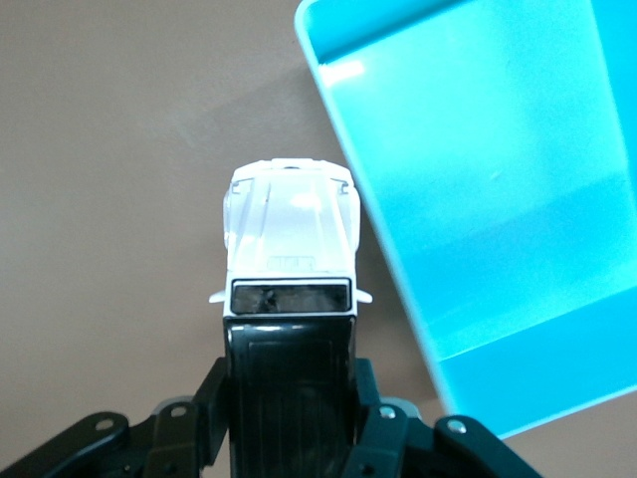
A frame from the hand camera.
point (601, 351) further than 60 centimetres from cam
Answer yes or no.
no
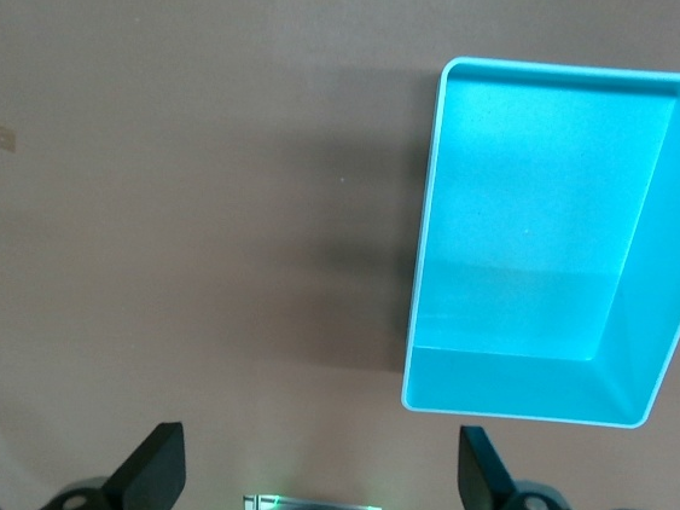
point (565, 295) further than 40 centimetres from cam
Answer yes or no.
yes
